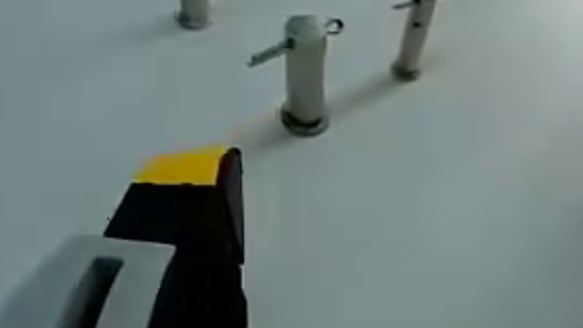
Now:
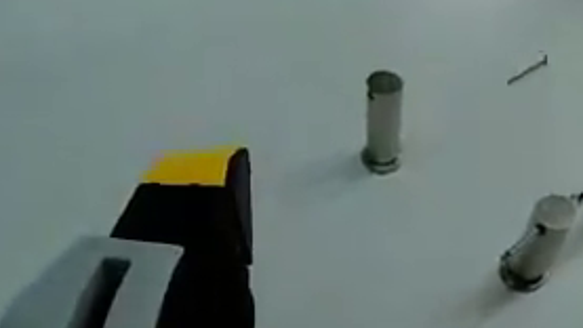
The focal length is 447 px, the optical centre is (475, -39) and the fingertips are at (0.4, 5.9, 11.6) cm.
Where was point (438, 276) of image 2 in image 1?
[224, 114]
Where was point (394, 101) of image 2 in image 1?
out of view
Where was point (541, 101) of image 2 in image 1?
out of view
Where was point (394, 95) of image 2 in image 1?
out of view
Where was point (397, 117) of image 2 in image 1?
out of view
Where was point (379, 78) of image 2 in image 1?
out of view
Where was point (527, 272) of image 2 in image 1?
[301, 113]
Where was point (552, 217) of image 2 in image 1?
[300, 31]
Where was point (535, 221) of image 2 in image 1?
[288, 39]
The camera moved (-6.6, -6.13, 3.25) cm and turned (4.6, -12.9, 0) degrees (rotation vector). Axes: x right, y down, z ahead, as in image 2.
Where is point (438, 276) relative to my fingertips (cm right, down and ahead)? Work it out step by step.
Same point in image 1: (224, 114)
Lens distortion: too large to triangulate
Depth by eye ≈ 18.6 cm
Right of the camera ≈ -1.9 cm
Down from the camera ≈ 16.1 cm
Offset = (right, down, depth) - fingertips = (-1.9, 16.1, 18.6) - (0.4, 5.9, 11.6) = (-2.3, 10.2, 7.0) cm
Would the fingertips close on that exact spot? no
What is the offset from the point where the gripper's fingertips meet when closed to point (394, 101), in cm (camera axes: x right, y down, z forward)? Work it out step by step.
Same point in image 1: out of view, so can't triangulate
Depth by eye ≈ 22.3 cm
Right of the camera ≈ -4.3 cm
Down from the camera ≈ 7.4 cm
Offset = (right, down, depth) - fingertips = (-4.3, 7.4, 22.3) - (0.4, 5.9, 11.6) = (-4.7, 1.5, 10.7) cm
Would the fingertips close on that exact spot? no
